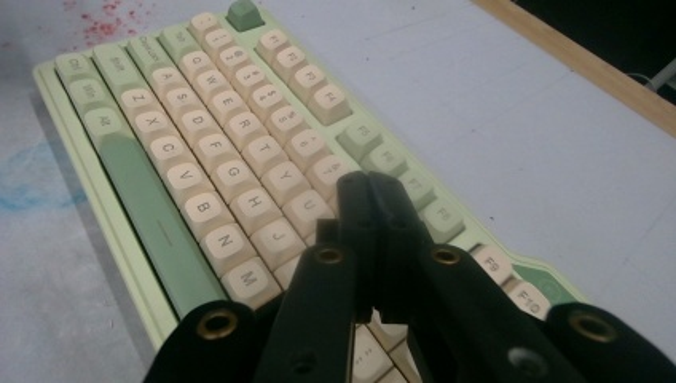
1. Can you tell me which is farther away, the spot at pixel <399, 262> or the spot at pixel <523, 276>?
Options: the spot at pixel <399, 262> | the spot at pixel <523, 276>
the spot at pixel <523, 276>
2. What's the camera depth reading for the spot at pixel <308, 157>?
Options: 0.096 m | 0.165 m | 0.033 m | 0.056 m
0.165 m
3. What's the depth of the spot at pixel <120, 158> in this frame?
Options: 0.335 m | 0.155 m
0.155 m
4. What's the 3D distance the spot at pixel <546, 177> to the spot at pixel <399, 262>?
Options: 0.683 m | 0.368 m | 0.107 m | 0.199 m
0.199 m
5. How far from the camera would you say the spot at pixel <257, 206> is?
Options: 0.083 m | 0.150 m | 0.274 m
0.150 m
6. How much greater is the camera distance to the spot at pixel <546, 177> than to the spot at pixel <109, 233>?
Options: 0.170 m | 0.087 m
0.087 m
